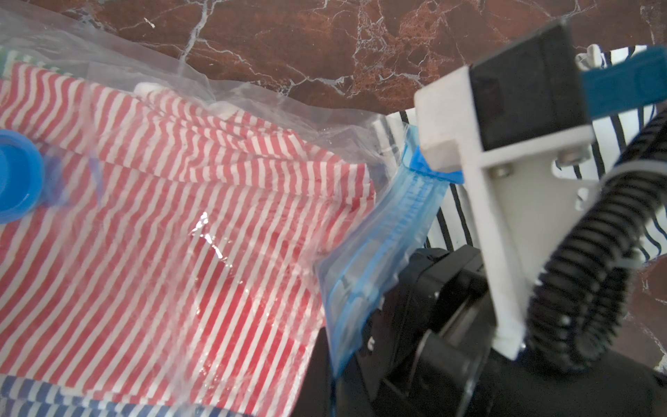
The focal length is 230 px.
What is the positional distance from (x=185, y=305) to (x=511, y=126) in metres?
0.20

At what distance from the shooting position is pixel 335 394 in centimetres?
6.5

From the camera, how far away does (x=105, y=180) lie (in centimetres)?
16.1

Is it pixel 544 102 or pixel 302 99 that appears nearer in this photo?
pixel 544 102

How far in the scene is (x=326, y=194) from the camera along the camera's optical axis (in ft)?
0.59

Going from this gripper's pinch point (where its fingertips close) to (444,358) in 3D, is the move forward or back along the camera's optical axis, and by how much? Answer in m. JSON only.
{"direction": "back", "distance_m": 0.035}

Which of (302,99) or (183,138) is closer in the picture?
(183,138)

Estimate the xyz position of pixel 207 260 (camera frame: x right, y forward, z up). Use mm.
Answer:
(-89, 167, -36)

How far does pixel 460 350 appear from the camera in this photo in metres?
0.06

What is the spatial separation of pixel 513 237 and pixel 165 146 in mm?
210

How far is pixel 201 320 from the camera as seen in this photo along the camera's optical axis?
0.527 ft

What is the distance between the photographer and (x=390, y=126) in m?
0.21

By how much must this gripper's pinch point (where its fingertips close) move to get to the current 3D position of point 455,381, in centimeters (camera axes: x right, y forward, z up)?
(3.0, -3.8, 1.0)

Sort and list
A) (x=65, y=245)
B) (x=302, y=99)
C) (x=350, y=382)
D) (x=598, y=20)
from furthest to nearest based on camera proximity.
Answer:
(x=598, y=20), (x=302, y=99), (x=65, y=245), (x=350, y=382)

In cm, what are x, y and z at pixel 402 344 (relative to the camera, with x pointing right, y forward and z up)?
(2.8, 9.3, -5.2)

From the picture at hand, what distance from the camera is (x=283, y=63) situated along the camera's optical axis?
0.727 feet

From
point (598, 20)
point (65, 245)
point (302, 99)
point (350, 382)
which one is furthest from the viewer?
point (598, 20)

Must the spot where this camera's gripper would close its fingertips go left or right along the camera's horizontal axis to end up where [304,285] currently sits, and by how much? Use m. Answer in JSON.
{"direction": "left", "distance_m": 0.020}

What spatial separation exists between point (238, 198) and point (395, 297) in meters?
0.13

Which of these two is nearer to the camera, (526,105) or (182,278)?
(526,105)

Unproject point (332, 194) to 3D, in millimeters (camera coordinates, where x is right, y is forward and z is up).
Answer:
(1, 182, 9)

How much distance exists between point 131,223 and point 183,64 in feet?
0.45

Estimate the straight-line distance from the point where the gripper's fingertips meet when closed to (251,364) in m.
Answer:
0.10

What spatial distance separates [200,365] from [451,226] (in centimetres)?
20.8

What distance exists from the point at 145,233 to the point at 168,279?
3.5cm

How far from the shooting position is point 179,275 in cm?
16.3

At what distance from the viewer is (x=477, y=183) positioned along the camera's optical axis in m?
0.08
